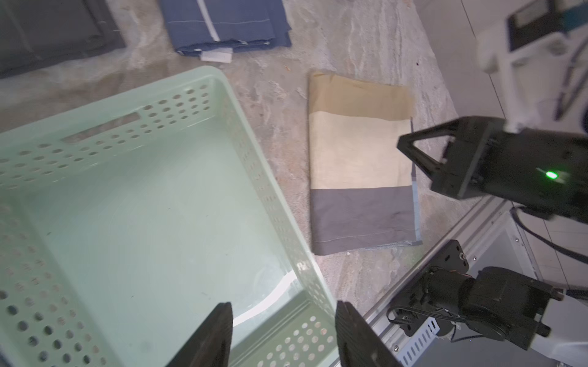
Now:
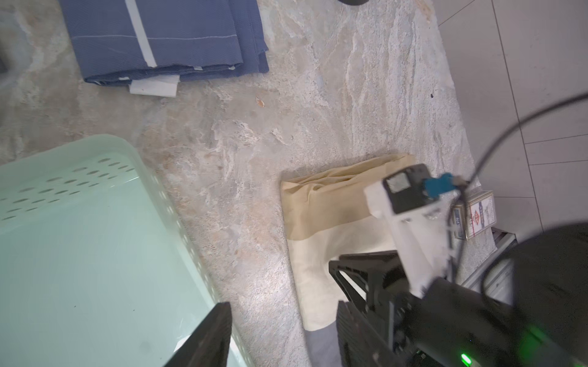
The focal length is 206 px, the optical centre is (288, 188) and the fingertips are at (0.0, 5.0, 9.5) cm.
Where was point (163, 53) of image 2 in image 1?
[222, 32]
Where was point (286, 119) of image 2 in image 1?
[306, 80]
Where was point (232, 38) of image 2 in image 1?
[267, 21]
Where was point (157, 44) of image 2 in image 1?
[218, 26]
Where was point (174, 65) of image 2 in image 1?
[230, 40]
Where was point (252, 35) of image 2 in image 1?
[280, 19]
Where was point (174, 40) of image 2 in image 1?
[229, 24]
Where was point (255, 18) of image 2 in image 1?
[281, 8]
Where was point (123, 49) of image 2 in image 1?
[198, 29]
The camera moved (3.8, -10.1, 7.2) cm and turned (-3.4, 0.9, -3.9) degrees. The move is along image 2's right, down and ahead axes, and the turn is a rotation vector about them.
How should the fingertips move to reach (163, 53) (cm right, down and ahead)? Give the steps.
Match in image 1: (222, 32)
Lens distortion: small
With the camera's turn undone = (222, 32) rotated by (3.4, -0.9, 3.9) degrees = (227, 6)
Disparity in x = 227 − 163 = 64 px
Pixels from centre = 227 − 288 = -61 px
Depth = (focal length × move right − pixels from centre × move ahead) ÷ disparity = (206 × 3.8 − (-61) × 7.2) ÷ 64 = (782.8 − (-439.2)) ÷ 64 = 1222 ÷ 64 = 19.1 cm
Right of the camera ≈ -11.7 cm
Down from the camera ≈ -11.7 cm
Offset = (right, down, depth) − fingertips = (-11.7, -11.7, 19.1) − (0.0, 5.0, 9.5) = (-11.7, -16.7, 9.6) cm
Between the fingers? no
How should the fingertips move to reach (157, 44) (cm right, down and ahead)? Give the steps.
Match in image 1: (218, 26)
Lens distortion: small
With the camera's turn undone = (218, 26) rotated by (3.4, -0.9, 3.9) degrees = (223, -1)
Disparity in x = 223 − 157 = 66 px
Pixels from centre = 223 − 288 = -65 px
Depth = (focal length × move right − pixels from centre × move ahead) ÷ disparity = (206 × 3.8 − (-65) × 7.2) ÷ 66 = (782.8 − (-468)) ÷ 66 = 1250.8 ÷ 66 = 19.0 cm
Right of the camera ≈ -12.2 cm
Down from the camera ≈ -12.5 cm
Offset = (right, down, depth) − fingertips = (-12.2, -12.5, 19.0) − (0.0, 5.0, 9.5) = (-12.2, -17.5, 9.5) cm
Between the fingers? no
